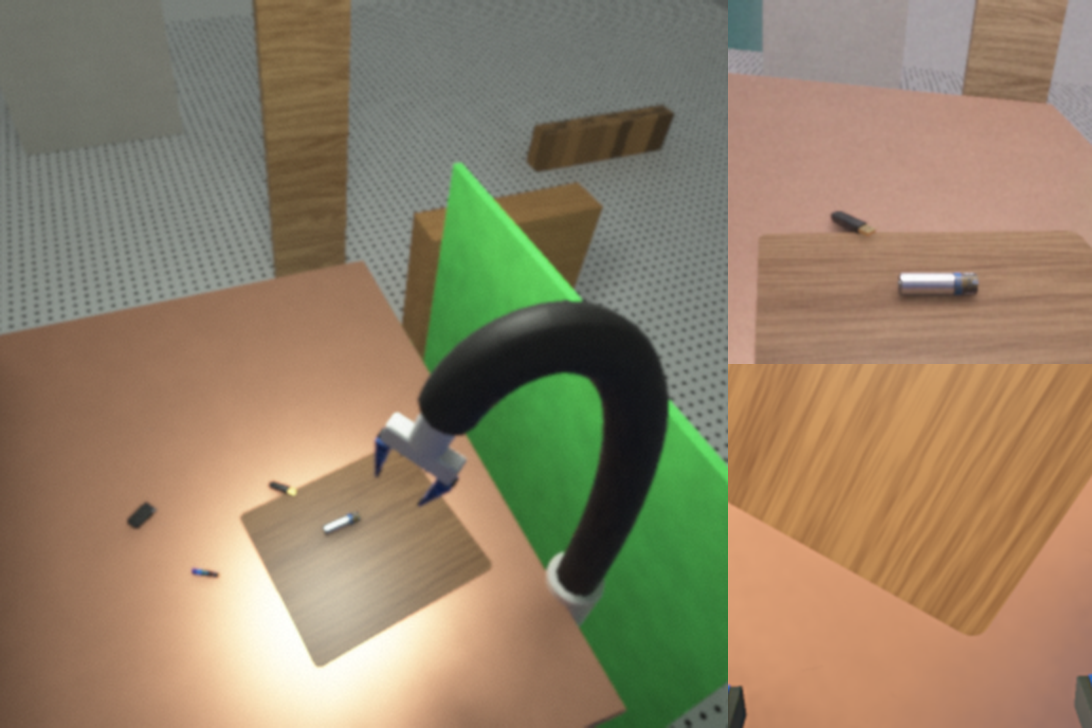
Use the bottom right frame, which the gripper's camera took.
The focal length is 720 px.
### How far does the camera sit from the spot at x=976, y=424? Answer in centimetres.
39.5 centimetres

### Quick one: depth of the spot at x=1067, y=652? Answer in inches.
17.6 inches

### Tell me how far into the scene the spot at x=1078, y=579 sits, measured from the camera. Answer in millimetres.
425 millimetres

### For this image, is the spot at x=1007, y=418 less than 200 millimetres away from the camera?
no

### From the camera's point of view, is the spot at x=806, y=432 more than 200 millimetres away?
yes

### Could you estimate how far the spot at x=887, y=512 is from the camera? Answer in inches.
16.9 inches

